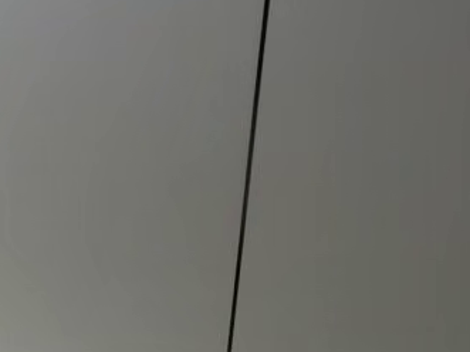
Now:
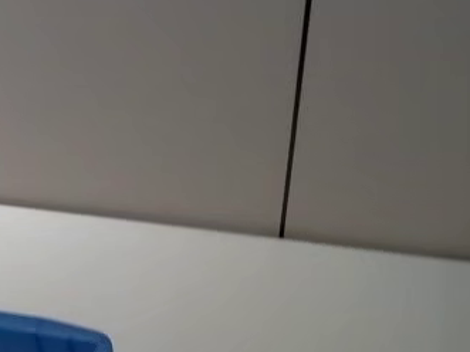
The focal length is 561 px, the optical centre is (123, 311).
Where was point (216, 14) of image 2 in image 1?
[168, 231]
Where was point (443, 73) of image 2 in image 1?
[347, 290]
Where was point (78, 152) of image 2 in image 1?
[40, 333]
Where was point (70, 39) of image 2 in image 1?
[45, 239]
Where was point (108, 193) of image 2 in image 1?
out of view
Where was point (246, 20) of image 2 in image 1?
[192, 238]
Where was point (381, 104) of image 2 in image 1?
[301, 310]
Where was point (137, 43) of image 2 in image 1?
[101, 247]
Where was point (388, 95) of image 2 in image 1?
[306, 304]
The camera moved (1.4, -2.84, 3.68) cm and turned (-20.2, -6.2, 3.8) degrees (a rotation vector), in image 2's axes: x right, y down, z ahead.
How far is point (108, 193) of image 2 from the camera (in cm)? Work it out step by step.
In image 1: out of view, so can't triangulate
Depth by eye ~ 56.2 cm
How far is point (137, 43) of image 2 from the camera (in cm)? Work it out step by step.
In image 1: (101, 247)
Lens distortion: small
Without the rotation = (101, 247) rotated by (20.2, 6.2, -3.8) degrees = (152, 28)
Shift in x = 152 - 137 = 15 px
Pixels from centre = 152 - 123 = 29 px
Depth = (focal length * move right - pixels from centre * move ahead) / shift = (561 * 1.4 - 29 * 3.68) / 15 = (785.4 - 106.72) / 15 = 678.68 / 15 = 45.2 cm
